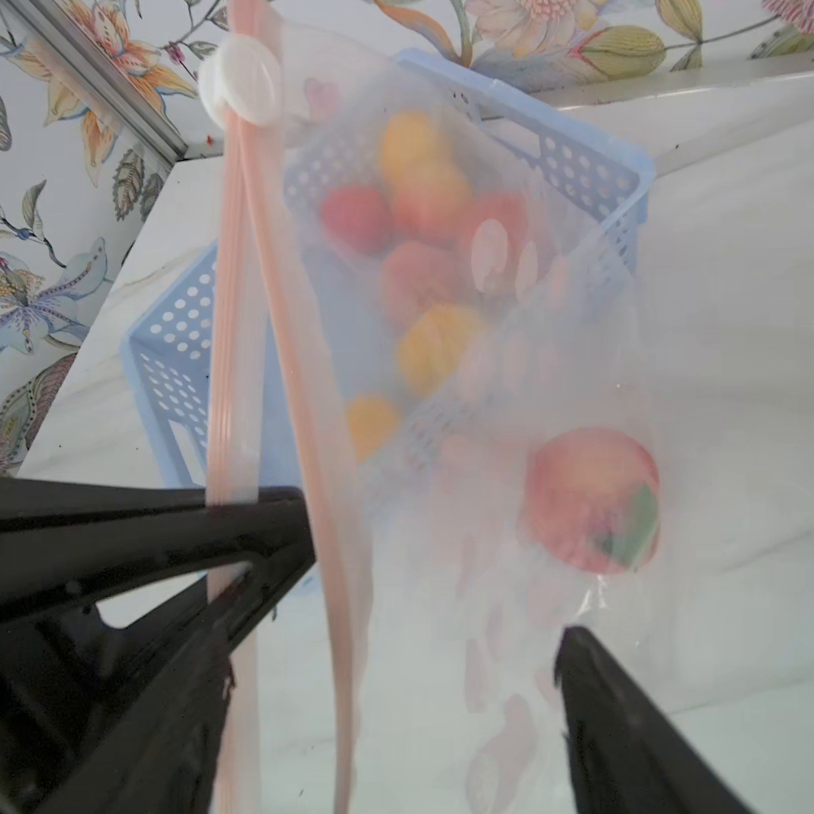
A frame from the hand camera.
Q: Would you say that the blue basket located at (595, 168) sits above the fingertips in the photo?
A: yes
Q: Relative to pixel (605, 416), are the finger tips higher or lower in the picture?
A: lower
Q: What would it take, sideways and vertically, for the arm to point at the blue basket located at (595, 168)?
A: right 12.7 cm, then up 5.2 cm
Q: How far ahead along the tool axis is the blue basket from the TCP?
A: approx. 27.7 cm
